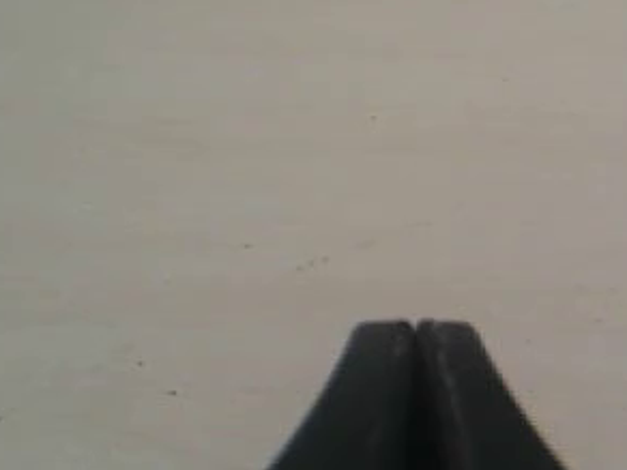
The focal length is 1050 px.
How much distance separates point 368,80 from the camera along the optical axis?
0.469m

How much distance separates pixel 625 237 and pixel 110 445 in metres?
0.197

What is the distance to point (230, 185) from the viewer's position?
415 mm

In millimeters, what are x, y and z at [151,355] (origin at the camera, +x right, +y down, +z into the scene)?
(-51, 38, 353)

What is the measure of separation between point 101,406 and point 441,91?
0.682 feet

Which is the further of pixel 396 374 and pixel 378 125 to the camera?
pixel 378 125

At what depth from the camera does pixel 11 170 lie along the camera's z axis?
42.3 cm

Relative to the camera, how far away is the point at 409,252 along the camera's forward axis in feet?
1.270

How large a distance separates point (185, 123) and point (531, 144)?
0.145m

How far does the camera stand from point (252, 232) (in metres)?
0.396

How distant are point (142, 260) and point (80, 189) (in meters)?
0.048

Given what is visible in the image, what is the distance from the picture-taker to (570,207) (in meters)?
0.404

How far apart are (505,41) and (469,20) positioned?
0.083ft

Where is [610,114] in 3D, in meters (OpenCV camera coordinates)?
(0.129, -0.052, 0.449)

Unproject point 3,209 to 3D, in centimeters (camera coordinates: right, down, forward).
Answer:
(-11.4, -1.0, 40.6)

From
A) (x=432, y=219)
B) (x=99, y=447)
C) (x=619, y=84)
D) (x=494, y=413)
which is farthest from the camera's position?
(x=619, y=84)

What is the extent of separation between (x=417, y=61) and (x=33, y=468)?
25.0 cm

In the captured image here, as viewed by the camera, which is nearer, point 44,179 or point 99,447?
point 99,447

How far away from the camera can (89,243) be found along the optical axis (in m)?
0.392

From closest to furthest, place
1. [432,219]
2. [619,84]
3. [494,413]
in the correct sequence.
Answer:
1. [494,413]
2. [432,219]
3. [619,84]

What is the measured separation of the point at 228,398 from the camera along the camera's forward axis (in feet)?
1.114

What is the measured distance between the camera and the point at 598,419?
1.086ft
